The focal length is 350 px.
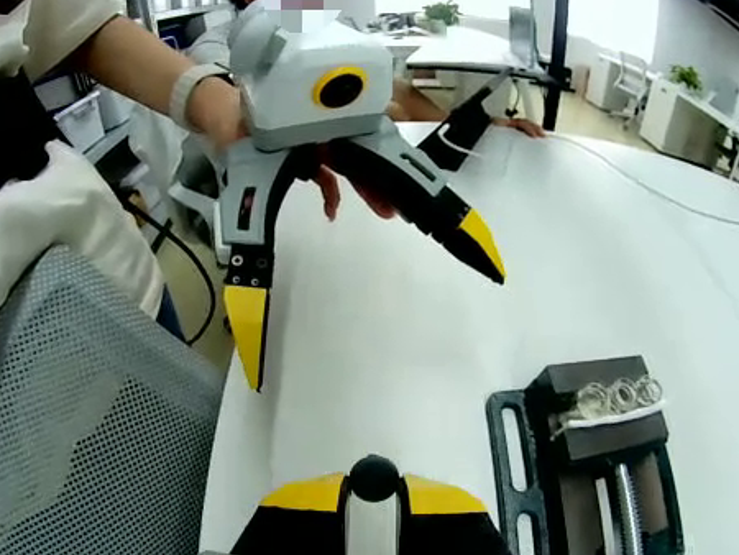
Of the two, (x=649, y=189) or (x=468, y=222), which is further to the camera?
(x=649, y=189)

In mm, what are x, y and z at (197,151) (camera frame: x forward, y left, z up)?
(848, 475, 362)

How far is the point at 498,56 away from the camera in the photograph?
0.62 metres

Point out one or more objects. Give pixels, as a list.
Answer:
- grey mesh chair [71, 435]

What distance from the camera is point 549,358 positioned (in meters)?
0.23

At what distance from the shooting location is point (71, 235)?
15.4 cm

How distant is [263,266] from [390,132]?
0.12m

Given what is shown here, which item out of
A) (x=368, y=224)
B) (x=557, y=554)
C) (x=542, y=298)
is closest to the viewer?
(x=557, y=554)

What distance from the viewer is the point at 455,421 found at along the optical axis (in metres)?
0.20

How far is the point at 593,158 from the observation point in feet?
1.58

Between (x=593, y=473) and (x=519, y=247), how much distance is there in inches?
8.85

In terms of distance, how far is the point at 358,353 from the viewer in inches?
9.68

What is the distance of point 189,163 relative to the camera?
0.85m

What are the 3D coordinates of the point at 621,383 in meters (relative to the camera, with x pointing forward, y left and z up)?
(0.160, -0.150, -0.059)

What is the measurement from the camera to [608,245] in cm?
32.0

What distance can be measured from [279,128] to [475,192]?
0.29 meters

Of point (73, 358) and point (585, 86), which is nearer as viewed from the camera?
point (73, 358)

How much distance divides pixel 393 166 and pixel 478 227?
0.06 m
